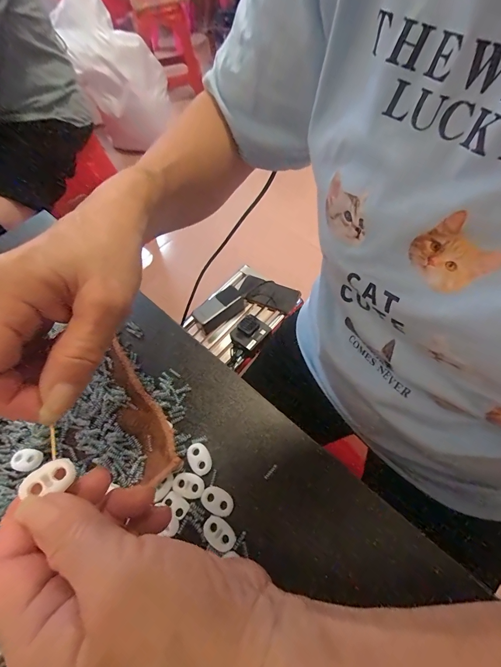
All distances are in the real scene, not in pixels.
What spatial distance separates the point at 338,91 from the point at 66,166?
1.121 meters

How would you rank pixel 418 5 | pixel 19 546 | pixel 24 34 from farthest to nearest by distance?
pixel 24 34 > pixel 418 5 > pixel 19 546

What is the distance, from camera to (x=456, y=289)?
0.613ft

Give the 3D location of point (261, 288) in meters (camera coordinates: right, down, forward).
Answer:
(0.028, -0.116, 0.810)

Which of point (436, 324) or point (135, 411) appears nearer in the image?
point (436, 324)

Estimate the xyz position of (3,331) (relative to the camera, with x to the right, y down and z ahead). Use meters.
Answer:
(-0.104, -0.001, 0.133)

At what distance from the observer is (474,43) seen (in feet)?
0.464

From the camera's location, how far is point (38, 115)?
2.956 ft

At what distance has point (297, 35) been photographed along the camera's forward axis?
215 mm

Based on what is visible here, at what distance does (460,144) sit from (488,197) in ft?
0.101

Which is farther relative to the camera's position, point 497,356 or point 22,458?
point 22,458

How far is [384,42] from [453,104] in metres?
0.050

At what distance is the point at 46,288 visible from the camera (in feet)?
0.460

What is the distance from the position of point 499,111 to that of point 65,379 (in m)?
0.236

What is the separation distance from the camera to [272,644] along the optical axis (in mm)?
104

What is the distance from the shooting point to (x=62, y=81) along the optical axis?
0.971m

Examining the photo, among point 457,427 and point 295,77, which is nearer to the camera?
point 295,77

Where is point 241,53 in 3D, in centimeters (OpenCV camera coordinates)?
(-0.7, -22.1, 24.9)

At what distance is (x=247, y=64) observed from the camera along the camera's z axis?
248 millimetres

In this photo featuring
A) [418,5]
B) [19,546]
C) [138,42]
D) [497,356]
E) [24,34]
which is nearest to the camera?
[19,546]

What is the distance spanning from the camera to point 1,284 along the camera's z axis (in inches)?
5.10

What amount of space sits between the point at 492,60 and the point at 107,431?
310 millimetres

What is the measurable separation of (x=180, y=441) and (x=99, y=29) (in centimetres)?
216.8
